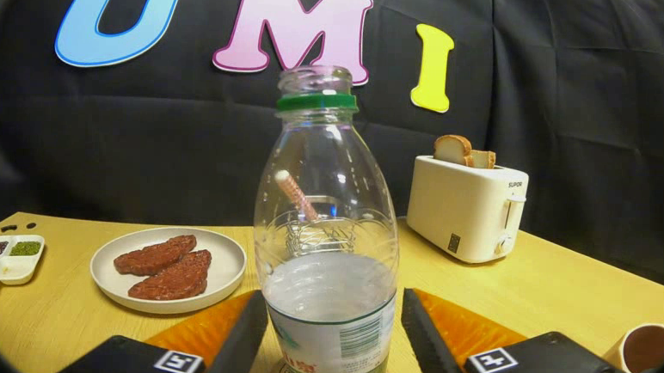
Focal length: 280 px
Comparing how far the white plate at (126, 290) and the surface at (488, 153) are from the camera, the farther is the surface at (488, 153).
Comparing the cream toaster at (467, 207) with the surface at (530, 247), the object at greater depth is the surface at (530, 247).
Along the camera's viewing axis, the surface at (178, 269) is 27.9 cm out.
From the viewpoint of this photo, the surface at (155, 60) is 39.5 cm away.
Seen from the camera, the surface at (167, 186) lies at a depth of 46.3 cm.
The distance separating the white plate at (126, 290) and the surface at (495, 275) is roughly 47.8 cm.
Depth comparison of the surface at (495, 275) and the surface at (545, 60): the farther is the surface at (545, 60).
